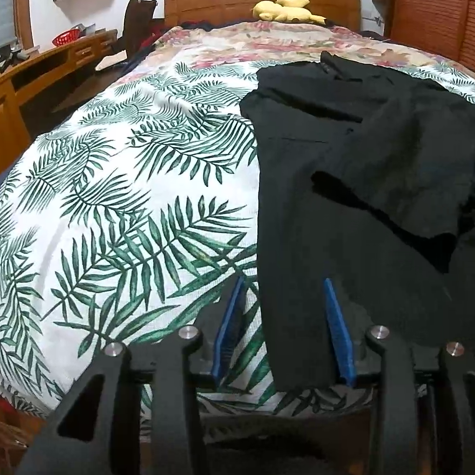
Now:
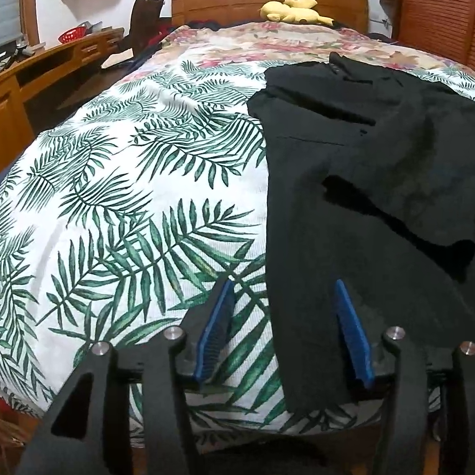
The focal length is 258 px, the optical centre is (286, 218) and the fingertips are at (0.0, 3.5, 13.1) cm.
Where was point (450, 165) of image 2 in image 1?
[439, 162]
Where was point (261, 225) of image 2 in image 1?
[253, 218]
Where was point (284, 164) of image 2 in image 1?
[277, 165]
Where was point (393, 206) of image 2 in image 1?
[380, 202]
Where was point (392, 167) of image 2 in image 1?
[382, 164]
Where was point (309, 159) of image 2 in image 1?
[301, 159]
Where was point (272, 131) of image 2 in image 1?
[264, 132]
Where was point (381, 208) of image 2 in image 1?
[369, 203]
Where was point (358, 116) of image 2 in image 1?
[347, 115]
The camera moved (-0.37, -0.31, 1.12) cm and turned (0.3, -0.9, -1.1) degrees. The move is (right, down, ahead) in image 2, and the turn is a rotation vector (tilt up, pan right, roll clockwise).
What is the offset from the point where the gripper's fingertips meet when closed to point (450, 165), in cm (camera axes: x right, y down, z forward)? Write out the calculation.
Match in image 1: (439, 162)
Lens distortion: too large to triangulate
Depth by eye ≈ 18.4 cm
Right of the camera ≈ 14.0 cm
Down from the camera ≈ -4.5 cm
Offset = (right, down, depth) - fingertips = (14.0, -4.5, 18.4) - (0.0, 3.5, 13.1) = (14.0, -8.0, 5.3) cm
If I closed now, would that point be between the fingertips? no
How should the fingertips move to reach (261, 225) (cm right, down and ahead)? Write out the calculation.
Match in image 1: (253, 218)
Lens distortion: small
With the camera's turn undone = (253, 218) rotated by (-0.3, 0.9, 1.1) degrees = (257, 219)
Disparity in y = 219 - 225 = -6 px, too small to triangulate
Depth by eye ≈ 15.8 cm
Right of the camera = (x - centre x) × depth / focal length = (261 - 286) × 15.8 / 258 = -1.5 cm
Down from the camera = (y - centre y) × depth / focal length = (225 - 218) × 15.8 / 258 = 0.4 cm
Offset = (right, down, depth) - fingertips = (-1.5, 0.4, 15.8) - (0.0, 3.5, 13.1) = (-1.5, -3.1, 2.7) cm
If I closed now, would that point be between the fingertips? no
